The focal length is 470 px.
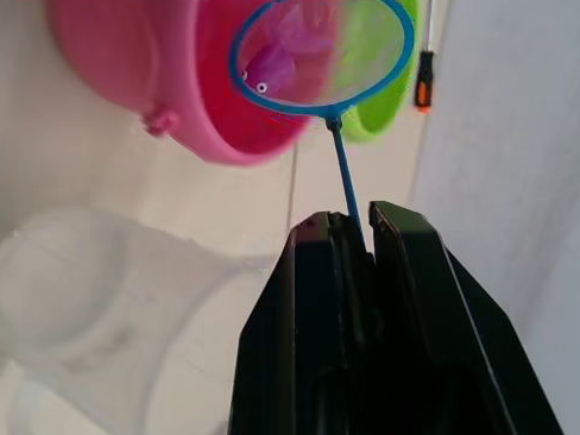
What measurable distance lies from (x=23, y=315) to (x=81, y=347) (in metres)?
0.035

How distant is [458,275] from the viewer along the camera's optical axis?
6.5cm

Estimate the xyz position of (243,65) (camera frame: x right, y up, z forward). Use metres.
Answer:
(-0.017, 0.054, 0.167)

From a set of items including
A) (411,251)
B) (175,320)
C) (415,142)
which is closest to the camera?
(411,251)

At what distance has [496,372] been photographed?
0.056 metres

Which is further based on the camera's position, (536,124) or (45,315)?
(536,124)

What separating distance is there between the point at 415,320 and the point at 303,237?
0.078ft

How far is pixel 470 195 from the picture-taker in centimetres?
68.9

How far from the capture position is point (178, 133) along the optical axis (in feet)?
0.562

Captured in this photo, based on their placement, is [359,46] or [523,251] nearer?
[359,46]

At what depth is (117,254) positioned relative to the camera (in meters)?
0.188

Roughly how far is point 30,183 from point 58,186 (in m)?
0.013

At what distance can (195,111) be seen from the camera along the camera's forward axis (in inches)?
6.33

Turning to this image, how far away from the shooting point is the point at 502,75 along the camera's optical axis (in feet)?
1.982

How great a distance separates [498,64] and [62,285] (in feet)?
1.972

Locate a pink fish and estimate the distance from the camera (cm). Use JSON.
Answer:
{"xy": [272, 63], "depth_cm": 17.5}

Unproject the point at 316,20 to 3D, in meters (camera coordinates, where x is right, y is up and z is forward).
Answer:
(0.011, 0.078, 0.182)

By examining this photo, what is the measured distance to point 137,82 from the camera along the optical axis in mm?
168
